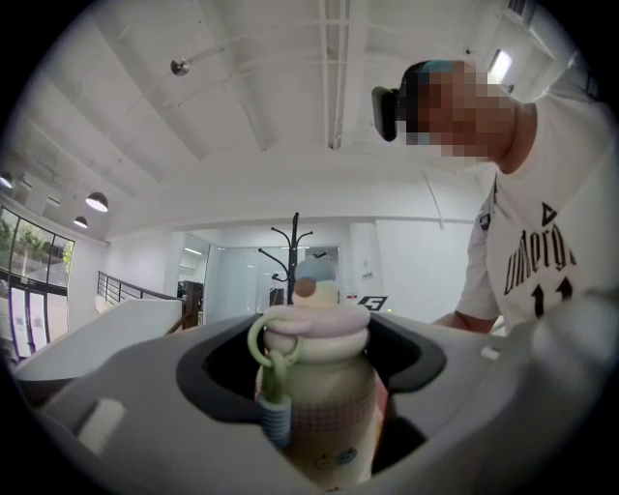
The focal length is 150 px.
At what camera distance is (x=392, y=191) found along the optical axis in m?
1.860

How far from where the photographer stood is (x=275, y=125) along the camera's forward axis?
188.3 centimetres

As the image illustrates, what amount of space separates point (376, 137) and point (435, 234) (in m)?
1.737

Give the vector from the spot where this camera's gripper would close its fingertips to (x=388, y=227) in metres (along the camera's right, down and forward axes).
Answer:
(0.989, -0.288, 1.647)

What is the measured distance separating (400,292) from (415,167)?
204.6 centimetres

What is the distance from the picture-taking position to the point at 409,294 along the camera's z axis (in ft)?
4.977

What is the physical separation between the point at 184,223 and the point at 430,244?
3.818 m

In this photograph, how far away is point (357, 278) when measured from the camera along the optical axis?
2.901 m

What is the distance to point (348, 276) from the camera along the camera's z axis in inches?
133.26

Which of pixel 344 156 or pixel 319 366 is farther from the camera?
pixel 344 156

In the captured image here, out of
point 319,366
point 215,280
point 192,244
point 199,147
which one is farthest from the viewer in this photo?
point 215,280

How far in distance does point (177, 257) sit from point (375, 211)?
3753 mm

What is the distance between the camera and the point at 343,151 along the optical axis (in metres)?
2.130

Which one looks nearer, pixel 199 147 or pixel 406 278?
pixel 406 278

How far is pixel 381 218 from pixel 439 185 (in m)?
1.389

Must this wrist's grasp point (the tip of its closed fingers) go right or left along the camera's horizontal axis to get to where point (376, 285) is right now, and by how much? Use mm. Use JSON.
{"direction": "right", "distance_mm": 853}

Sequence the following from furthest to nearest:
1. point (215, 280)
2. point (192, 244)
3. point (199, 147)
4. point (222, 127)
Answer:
point (215, 280) > point (192, 244) > point (199, 147) > point (222, 127)

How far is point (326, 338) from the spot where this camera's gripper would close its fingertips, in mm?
45

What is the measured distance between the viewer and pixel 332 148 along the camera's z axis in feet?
7.035

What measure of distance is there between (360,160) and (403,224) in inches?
47.23

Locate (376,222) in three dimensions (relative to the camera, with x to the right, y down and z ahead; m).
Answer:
(0.847, -0.298, 1.789)

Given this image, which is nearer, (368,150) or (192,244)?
(368,150)

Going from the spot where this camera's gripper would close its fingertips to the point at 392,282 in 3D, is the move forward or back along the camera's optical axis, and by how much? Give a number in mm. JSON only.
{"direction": "forward", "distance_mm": 1463}

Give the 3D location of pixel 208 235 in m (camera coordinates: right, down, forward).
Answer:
(-2.680, -0.269, 3.327)

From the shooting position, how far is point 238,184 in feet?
6.898

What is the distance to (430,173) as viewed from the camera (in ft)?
6.340

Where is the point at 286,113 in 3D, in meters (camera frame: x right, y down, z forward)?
(-0.366, -1.961, 1.702)
